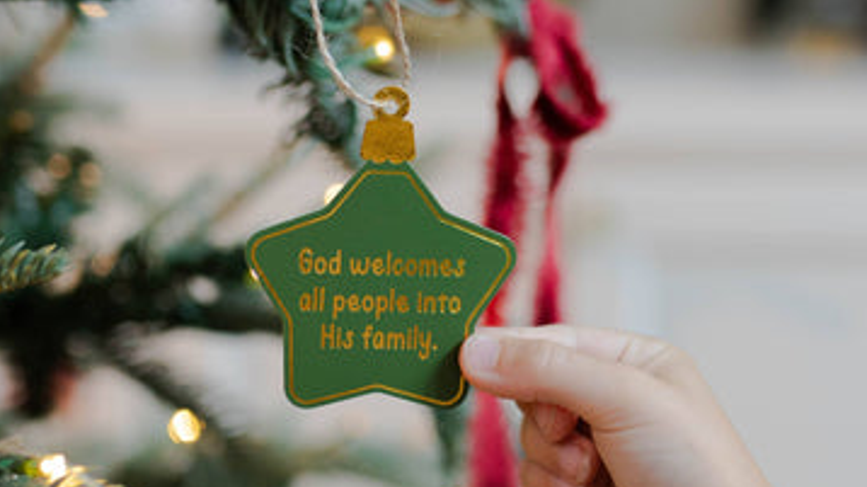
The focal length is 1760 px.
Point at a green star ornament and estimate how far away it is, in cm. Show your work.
Location: (379, 279)
Edges: (359, 393), (400, 88)
Apparent span = √((400 - 359)² + (393 - 88)²) = 308 px
True span ≈ 9.0 cm
Distance from the camera = focal length · true span / apparent span = 1760 · 9.0 / 308 = 51.4 cm
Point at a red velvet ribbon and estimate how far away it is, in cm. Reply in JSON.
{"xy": [504, 212], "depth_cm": 59.5}
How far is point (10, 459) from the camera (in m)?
0.49
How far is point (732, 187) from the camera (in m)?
1.10
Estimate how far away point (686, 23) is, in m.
1.36
